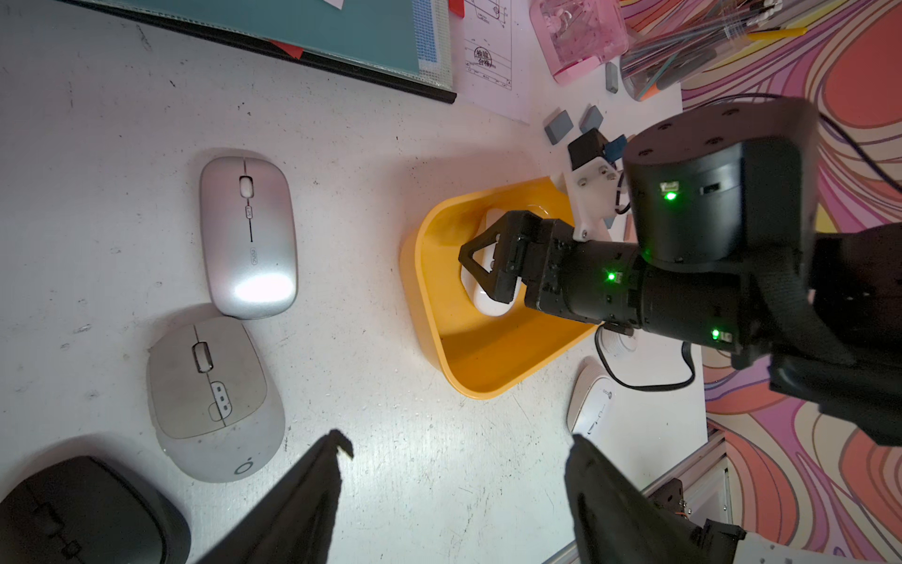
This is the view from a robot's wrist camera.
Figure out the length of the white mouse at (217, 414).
~4.0 in
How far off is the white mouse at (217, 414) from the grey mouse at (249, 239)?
~4.2 in
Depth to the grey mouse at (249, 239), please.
~8.7 in
